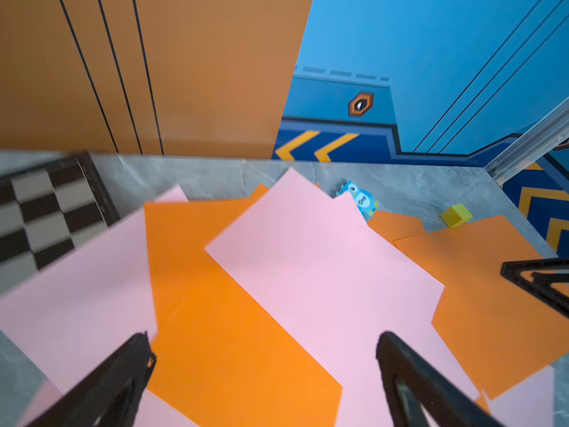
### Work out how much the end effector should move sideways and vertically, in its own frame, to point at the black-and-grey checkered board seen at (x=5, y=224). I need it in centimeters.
28.3 centimeters to the left; 4.3 centimeters down

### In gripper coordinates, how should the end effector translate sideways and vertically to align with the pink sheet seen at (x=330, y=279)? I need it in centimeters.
9.4 centimeters to the right; 14.8 centimeters down

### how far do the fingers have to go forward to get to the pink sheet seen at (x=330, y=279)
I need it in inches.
7.9 inches

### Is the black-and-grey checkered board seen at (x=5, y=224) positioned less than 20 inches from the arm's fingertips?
yes

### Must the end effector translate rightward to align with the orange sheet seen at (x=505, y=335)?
yes

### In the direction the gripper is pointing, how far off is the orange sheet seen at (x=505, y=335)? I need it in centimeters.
16.9 centimeters

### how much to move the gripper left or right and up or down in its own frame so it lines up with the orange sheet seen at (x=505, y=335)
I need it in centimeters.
35.0 centimeters to the right; 22.0 centimeters down

